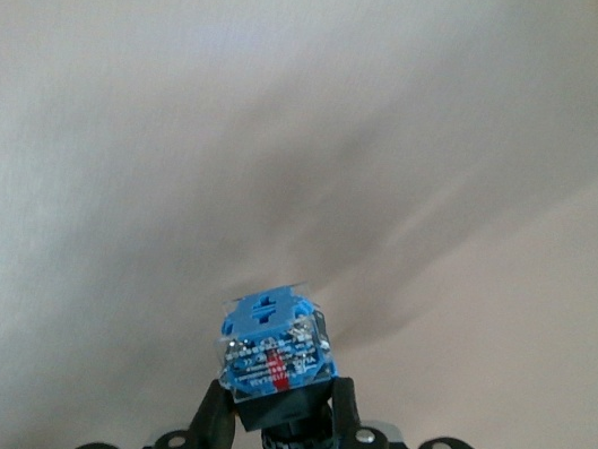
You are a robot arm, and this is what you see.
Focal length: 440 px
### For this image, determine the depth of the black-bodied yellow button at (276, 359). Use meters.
0.135 meters.

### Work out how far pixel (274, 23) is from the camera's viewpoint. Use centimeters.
16.1 centimeters.

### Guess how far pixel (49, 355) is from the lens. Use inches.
8.2 inches.

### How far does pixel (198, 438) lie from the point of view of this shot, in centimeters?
11.7 centimeters.

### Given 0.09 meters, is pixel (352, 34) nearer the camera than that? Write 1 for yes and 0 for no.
0

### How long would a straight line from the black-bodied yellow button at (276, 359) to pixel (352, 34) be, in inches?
4.7 inches.

